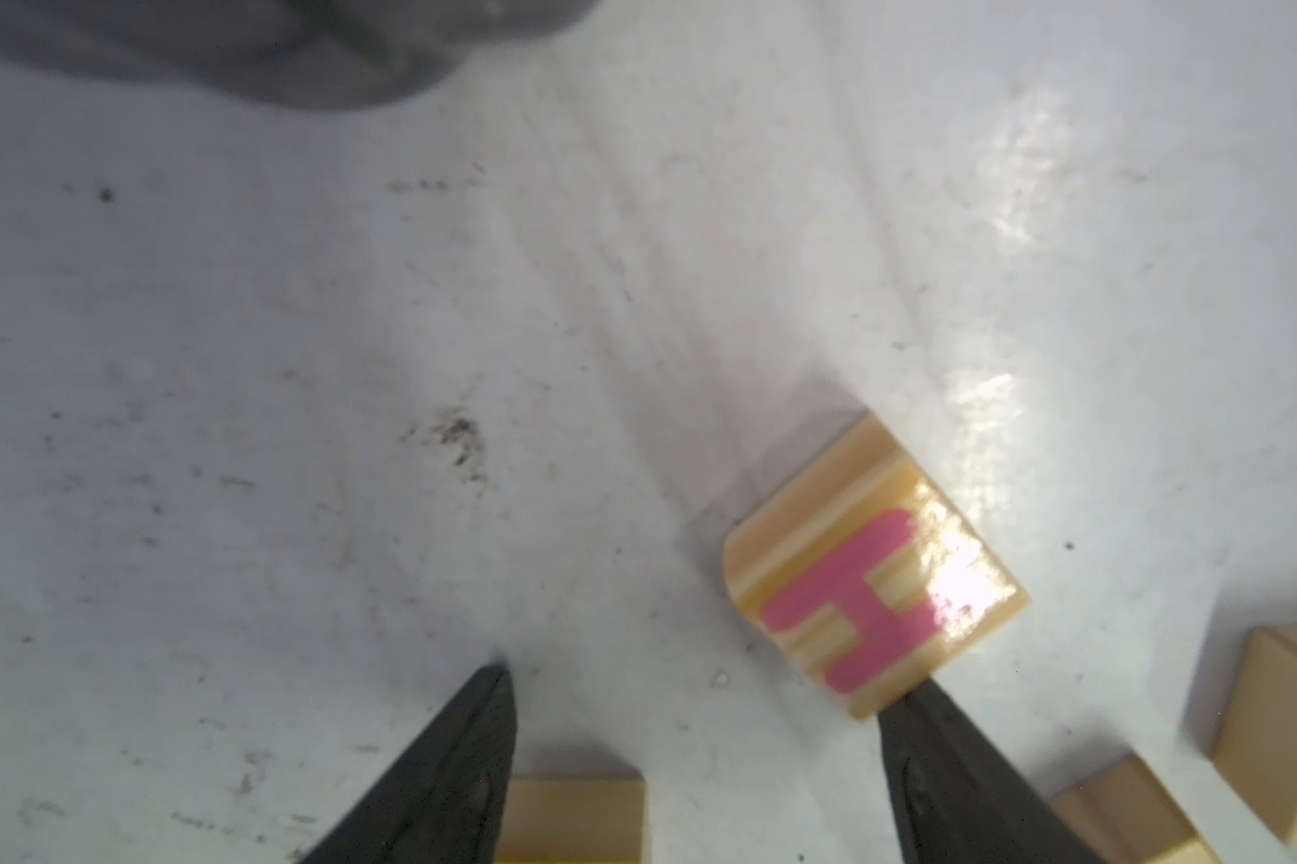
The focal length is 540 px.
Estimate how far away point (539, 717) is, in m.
0.098
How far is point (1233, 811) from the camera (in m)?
0.103
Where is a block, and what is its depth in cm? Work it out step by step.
Position in the image: (862, 573)
Edge pixels: (784, 650), (951, 504)
Apparent size = √((951 − 784)² + (650 − 504)²) = 222 px
Actual size ≈ 2.9 cm
Depth = focal length × actual size ÷ apparent size = 540 × 2.9 ÷ 222 = 7.1 cm
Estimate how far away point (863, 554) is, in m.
0.069
